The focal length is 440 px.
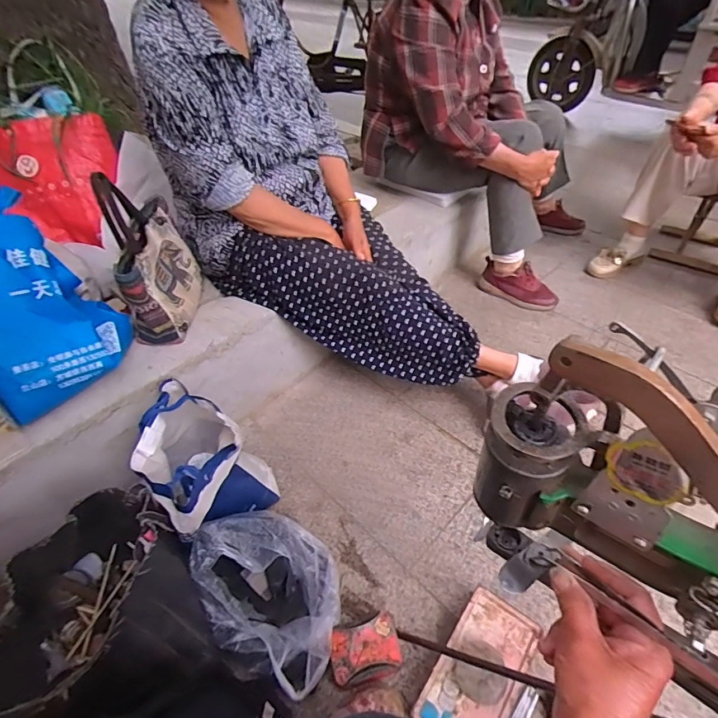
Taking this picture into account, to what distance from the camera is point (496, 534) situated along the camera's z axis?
42.4 cm

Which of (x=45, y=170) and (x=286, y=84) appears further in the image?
(x=45, y=170)

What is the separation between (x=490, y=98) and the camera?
131.6 cm

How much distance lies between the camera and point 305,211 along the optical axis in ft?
3.342

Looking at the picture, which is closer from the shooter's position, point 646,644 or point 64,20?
point 646,644

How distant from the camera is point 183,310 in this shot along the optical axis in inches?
39.63

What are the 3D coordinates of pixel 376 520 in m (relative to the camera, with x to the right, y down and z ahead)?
(0.037, 0.354, 0.956)

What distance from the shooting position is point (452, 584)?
847 millimetres

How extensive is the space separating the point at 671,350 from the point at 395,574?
1.024 metres

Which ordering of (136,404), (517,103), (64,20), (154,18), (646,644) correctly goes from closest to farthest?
(646,644) < (154,18) < (136,404) < (64,20) < (517,103)

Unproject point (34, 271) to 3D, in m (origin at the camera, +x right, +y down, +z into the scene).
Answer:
(-0.635, -0.171, 0.856)

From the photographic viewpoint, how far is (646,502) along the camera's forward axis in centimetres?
25.7

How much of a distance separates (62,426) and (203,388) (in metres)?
0.304

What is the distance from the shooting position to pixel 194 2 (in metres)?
0.758

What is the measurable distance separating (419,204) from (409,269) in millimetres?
517

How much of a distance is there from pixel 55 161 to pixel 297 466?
104.7 centimetres

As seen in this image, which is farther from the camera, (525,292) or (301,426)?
(525,292)

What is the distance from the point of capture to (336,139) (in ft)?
3.482

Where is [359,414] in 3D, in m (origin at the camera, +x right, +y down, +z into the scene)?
(0.001, 0.146, 1.161)

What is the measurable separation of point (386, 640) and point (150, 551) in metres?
0.413

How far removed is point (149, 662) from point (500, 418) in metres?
0.634

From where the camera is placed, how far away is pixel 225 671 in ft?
2.364

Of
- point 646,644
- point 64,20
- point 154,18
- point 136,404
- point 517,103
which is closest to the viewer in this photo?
point 646,644
